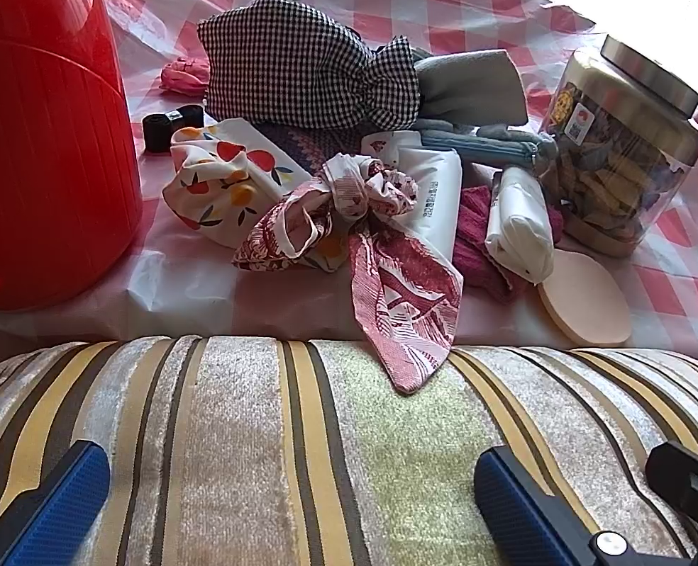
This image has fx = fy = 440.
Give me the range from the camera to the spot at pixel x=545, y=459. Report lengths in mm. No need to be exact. 120 mm
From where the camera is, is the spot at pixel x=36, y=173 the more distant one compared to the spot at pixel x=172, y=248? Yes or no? no
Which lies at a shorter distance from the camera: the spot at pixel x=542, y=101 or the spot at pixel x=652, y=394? the spot at pixel x=652, y=394
